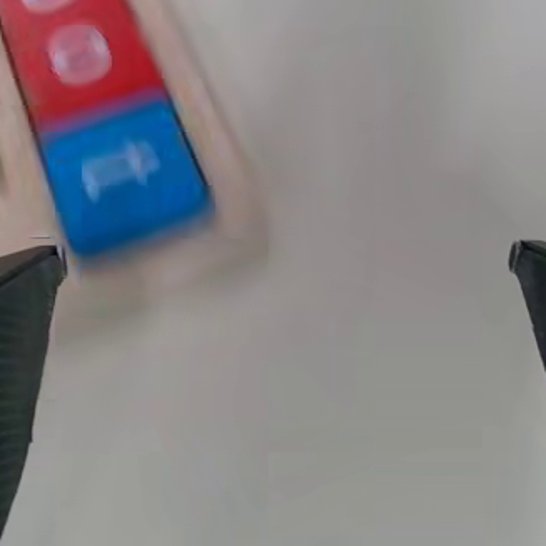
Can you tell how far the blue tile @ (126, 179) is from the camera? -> I'd say 0.149m.
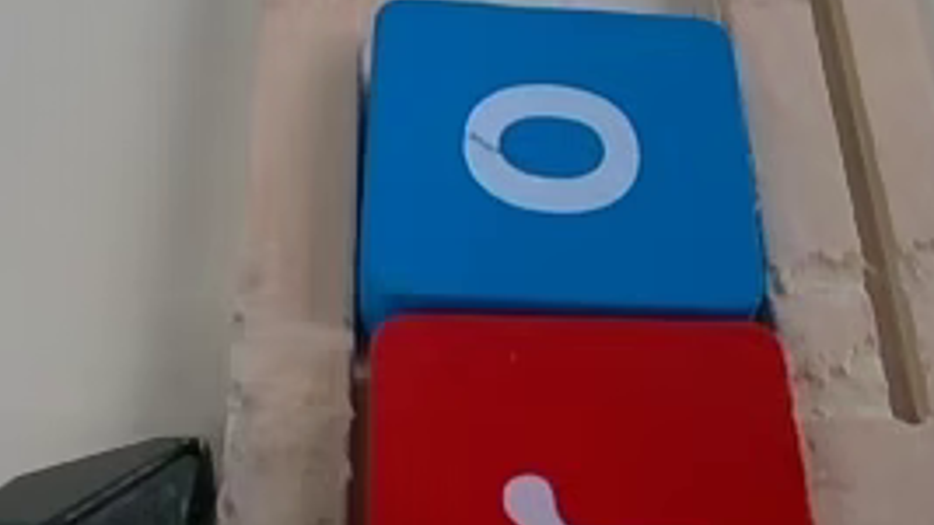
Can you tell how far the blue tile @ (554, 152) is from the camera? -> I'd say 0.104m.
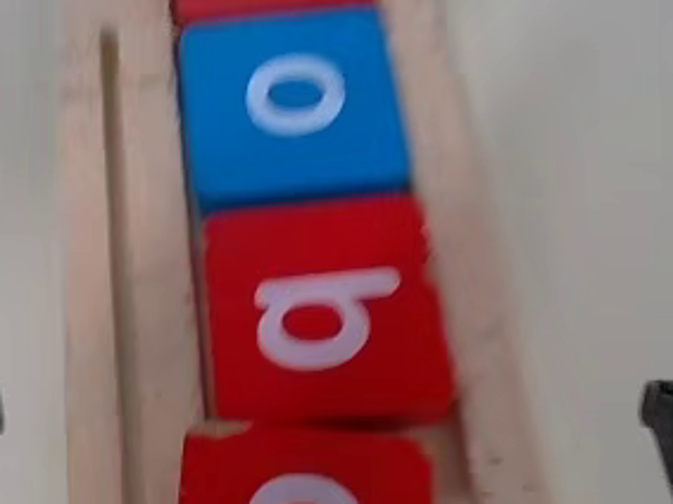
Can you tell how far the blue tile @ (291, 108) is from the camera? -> I'd say 0.136m.
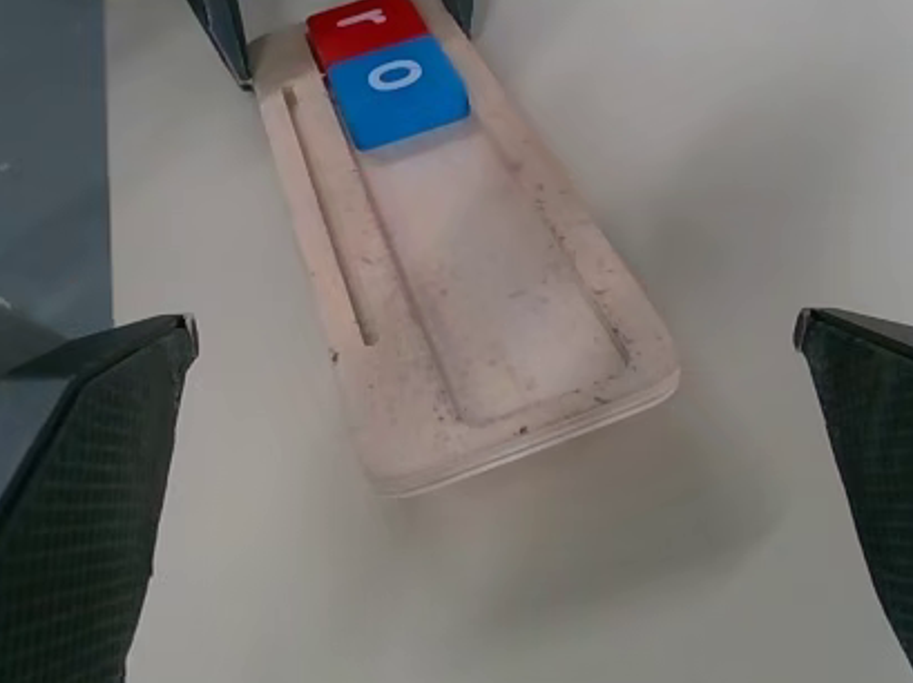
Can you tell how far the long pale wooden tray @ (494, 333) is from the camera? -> I'd say 0.182m.
